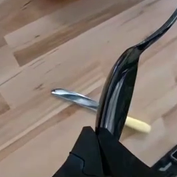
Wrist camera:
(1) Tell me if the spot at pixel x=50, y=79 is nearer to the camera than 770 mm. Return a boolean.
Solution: true
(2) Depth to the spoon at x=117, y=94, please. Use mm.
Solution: 100 mm
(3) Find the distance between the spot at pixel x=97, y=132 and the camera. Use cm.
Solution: 9.9 cm
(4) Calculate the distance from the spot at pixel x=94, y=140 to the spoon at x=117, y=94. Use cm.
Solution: 2.4 cm
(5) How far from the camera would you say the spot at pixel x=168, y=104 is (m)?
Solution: 0.447 m
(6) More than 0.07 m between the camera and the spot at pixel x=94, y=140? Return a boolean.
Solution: true
